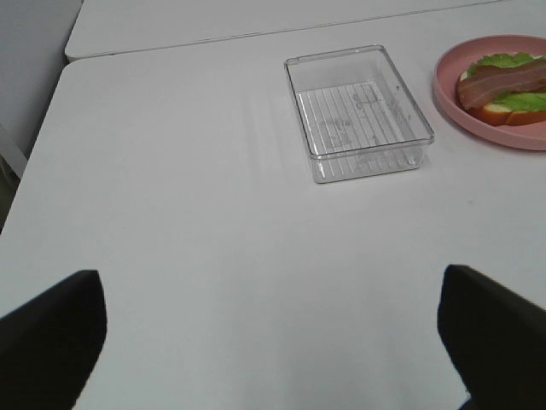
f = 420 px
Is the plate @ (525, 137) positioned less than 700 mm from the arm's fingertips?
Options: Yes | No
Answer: Yes
